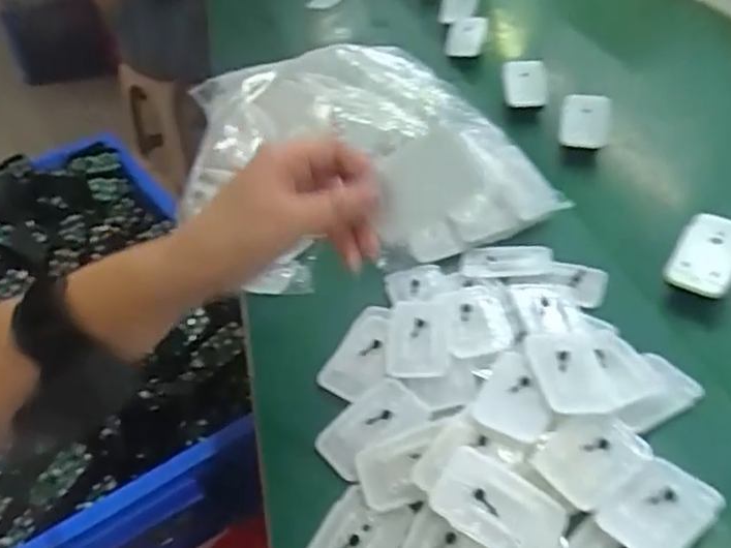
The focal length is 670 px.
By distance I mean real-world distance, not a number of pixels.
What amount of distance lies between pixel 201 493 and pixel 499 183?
14.33 inches

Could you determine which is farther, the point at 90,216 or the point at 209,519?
the point at 90,216

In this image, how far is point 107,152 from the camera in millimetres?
871

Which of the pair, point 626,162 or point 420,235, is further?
point 626,162

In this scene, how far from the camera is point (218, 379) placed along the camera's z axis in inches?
25.98

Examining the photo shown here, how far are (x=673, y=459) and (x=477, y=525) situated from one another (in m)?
0.126

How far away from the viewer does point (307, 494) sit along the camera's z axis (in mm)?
410

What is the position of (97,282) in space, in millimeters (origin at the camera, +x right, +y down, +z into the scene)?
(-143, 5, 357)

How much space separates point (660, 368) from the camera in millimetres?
436

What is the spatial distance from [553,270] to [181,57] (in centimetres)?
97.5

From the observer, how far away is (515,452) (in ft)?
1.279

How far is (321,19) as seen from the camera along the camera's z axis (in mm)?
906

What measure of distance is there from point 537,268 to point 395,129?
15.7 centimetres

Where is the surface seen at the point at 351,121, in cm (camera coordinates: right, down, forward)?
(-1.2, -12.4, 54.6)

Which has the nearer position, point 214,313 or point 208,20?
point 214,313

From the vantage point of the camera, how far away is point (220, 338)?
0.660m

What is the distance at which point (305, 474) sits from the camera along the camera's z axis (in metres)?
0.418

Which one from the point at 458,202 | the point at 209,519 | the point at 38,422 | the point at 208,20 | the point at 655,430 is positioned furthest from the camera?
the point at 208,20

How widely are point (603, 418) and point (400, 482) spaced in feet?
0.414

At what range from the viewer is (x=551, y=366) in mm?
424

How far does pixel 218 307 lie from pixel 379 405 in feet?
1.021

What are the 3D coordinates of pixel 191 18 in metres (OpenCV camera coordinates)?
(-0.299, -0.441, 1.152)

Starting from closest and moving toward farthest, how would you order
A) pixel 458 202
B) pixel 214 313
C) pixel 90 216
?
pixel 458 202
pixel 214 313
pixel 90 216
